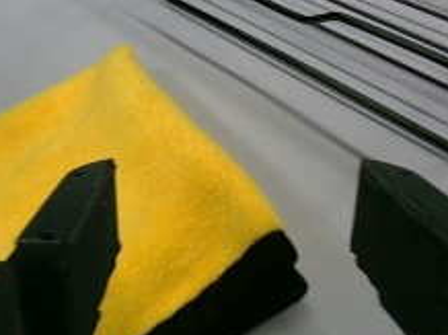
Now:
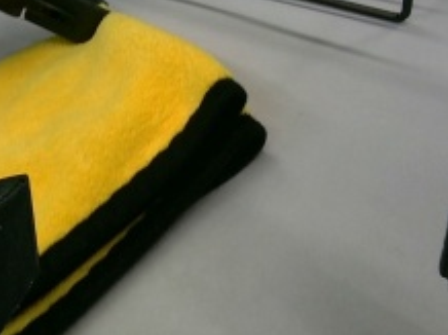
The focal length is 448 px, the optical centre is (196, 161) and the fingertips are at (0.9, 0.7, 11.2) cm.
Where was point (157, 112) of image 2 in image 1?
[189, 248]
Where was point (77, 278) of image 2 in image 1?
out of view
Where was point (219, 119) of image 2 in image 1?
[261, 284]
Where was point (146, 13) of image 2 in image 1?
[178, 73]
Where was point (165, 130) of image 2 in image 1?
[196, 273]
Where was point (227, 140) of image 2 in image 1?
[263, 294]
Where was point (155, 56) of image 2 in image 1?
[194, 175]
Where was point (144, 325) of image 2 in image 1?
out of view
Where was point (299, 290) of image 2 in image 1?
out of view
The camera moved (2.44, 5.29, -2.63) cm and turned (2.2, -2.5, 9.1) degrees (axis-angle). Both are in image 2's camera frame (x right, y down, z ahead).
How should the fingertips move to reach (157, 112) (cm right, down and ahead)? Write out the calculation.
In image 1: (189, 248)
Lens distortion: small
Without the rotation = (189, 248) rotated by (-2.2, 2.5, -9.1) degrees = (224, 264)
Parallax in y = 264 - 112 = 152 px
Pixels from centre = 264 - 161 = 103 px
Depth = (focal length × move down - pixels from centre × move ahead) / parallax = (448 × 5.29 - 103 × (-2.63)) / 152 = (2369.92 - (-270.89)) / 152 = 2640.81 / 152 = 17.4 cm
Right of the camera = (x - centre x) × depth / focal length = (157 - 196) × 17.4 / 448 = -1.5 cm
Down from the camera = (y - centre y) × depth / focal length = (112 - 161) × 17.4 / 448 = -1.9 cm
From the fingertips = (right, down, depth) - fingertips = (-1.5, -1.9, 17.4) - (0.9, 0.7, 11.2) = (-2.4, -2.6, 6.2) cm
Between the fingers? no
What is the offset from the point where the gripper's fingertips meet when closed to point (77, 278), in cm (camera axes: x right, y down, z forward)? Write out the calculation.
In image 1: out of view, so can't triangulate
Estimated depth ≈ 15.8 cm
Right of the camera = (x - centre x) × depth / focal length = (77 - 196) × 15.8 / 448 = -4.2 cm
Down from the camera = (y - centre y) × depth / focal length = (278 - 161) × 15.8 / 448 = 4.1 cm
From the fingertips = (right, down, depth) - fingertips = (-4.2, 4.1, 15.8) - (0.9, 0.7, 11.2) = (-5.1, 3.4, 4.6) cm
Between the fingers? no
